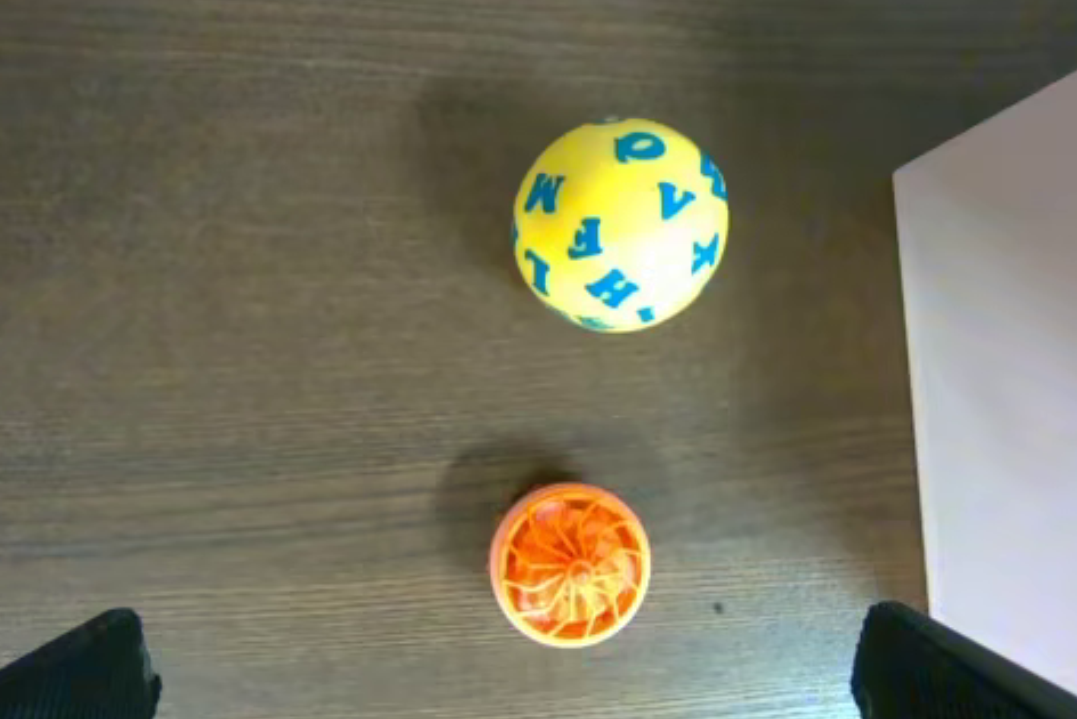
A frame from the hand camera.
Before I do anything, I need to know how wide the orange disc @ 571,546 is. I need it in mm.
50 mm.
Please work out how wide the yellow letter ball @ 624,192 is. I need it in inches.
2.5 in.
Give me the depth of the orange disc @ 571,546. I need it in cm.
23.3 cm.
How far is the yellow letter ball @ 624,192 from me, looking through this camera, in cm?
20.4 cm.
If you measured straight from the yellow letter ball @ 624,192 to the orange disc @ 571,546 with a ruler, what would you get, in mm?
108 mm.
